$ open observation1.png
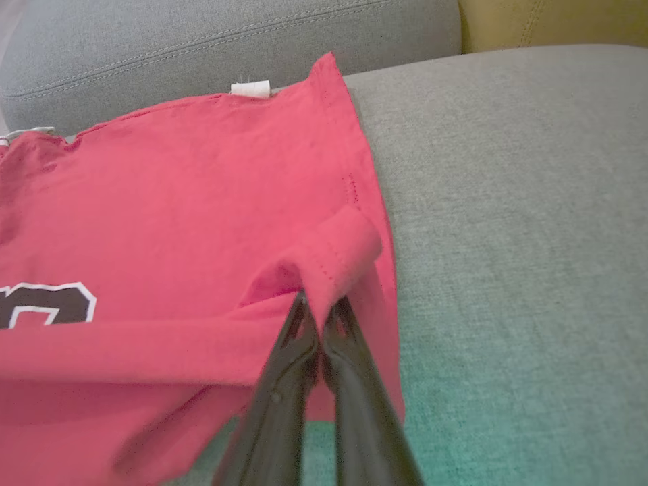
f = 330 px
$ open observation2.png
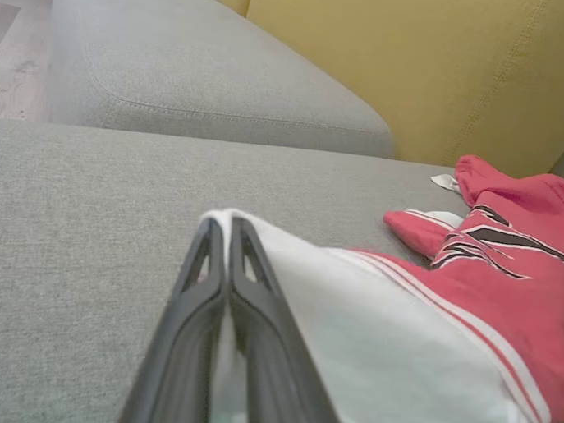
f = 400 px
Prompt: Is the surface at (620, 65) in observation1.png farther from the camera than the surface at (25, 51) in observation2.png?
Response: no

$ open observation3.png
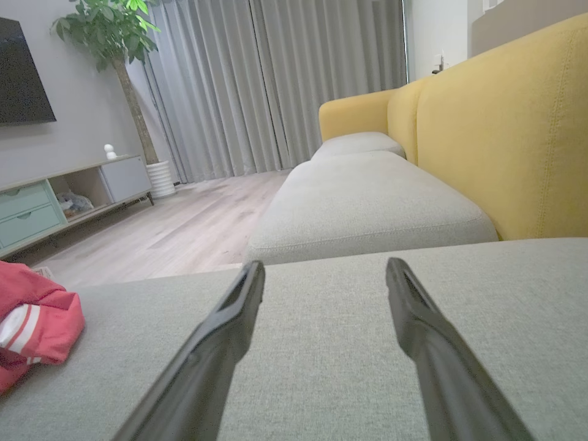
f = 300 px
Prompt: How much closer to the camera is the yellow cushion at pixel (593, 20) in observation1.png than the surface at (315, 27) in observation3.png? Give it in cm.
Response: 300.0 cm

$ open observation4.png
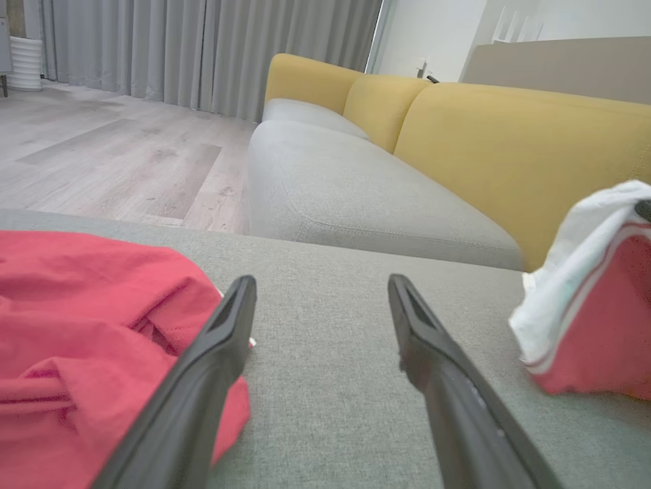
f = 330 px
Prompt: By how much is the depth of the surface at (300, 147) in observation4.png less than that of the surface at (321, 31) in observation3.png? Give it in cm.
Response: 233.7 cm

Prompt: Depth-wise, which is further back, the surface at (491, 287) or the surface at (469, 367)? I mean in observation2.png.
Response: the surface at (491, 287)

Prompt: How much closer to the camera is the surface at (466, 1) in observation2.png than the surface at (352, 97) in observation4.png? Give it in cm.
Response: 174.6 cm

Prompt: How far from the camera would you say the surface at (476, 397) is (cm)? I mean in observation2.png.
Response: approx. 13.6 cm

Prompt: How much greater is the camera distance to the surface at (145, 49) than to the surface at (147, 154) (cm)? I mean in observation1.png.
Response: approx. 14.2 cm

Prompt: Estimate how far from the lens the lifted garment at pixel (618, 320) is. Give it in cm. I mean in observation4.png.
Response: approx. 23.5 cm

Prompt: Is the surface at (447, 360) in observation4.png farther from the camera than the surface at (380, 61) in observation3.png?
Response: no

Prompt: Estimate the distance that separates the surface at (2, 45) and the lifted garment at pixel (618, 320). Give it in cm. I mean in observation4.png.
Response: approx. 311.6 cm

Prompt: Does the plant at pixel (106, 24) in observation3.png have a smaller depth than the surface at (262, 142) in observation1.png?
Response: no

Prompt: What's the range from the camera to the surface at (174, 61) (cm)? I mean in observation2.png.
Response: approx. 58.8 cm

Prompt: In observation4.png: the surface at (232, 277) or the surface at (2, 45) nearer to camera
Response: the surface at (232, 277)

